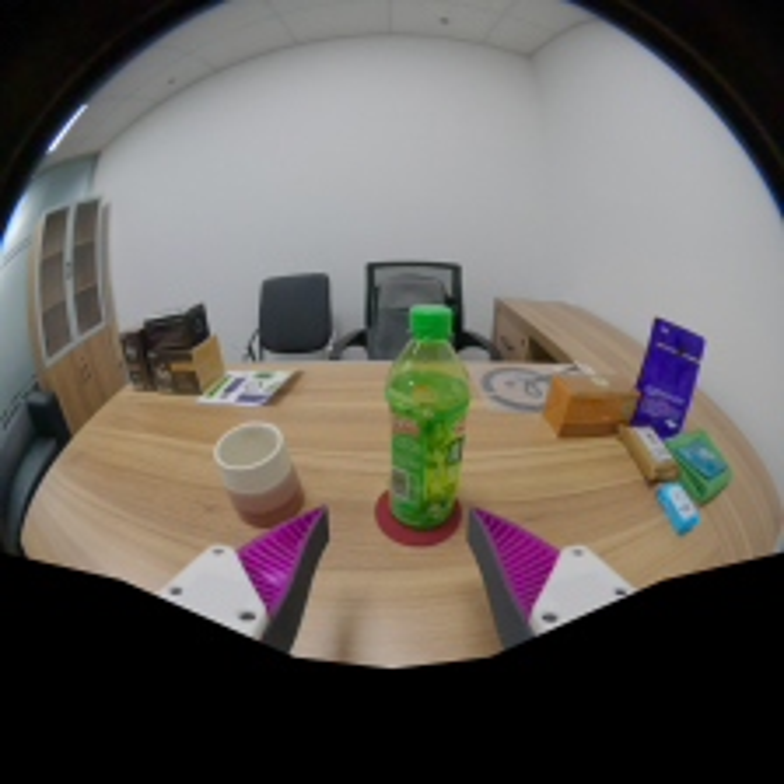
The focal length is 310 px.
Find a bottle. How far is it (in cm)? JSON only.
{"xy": [425, 425], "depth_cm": 21.3}
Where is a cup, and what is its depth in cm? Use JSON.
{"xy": [253, 467], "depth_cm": 24.1}
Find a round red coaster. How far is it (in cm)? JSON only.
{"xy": [418, 537], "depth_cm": 26.7}
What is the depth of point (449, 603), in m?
0.204
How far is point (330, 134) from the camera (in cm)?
114.5
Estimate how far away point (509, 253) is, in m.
1.478
